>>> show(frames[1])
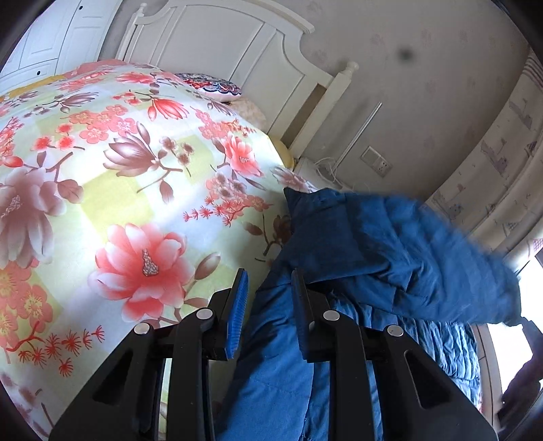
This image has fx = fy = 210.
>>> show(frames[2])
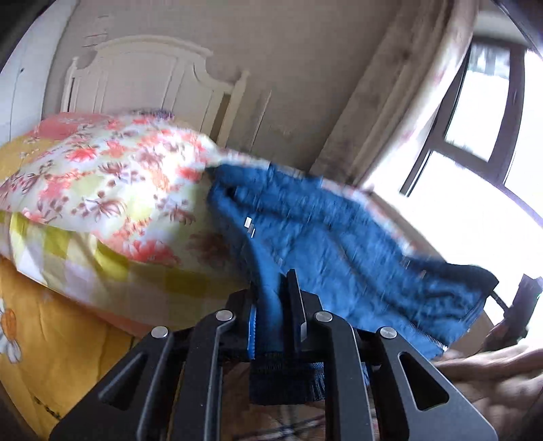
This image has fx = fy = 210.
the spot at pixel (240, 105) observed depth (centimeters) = 121.3
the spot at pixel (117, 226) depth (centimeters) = 22.0
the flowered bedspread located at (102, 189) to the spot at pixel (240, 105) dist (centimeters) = 122.5
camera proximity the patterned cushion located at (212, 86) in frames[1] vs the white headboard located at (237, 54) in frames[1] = patterned cushion
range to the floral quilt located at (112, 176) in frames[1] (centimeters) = 12.5
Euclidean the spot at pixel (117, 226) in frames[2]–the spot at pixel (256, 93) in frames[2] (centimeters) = 131.0
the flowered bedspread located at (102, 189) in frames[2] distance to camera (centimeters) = 23.3
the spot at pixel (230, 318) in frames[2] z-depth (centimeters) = 7.6
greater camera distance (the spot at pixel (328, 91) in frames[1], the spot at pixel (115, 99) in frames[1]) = spot at pixel (328, 91) in frames[1]
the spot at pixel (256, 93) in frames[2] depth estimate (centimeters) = 119.0
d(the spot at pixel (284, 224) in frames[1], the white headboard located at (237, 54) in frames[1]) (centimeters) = 99.6
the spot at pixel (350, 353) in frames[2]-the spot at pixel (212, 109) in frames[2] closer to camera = spot at pixel (350, 353) in frames[2]
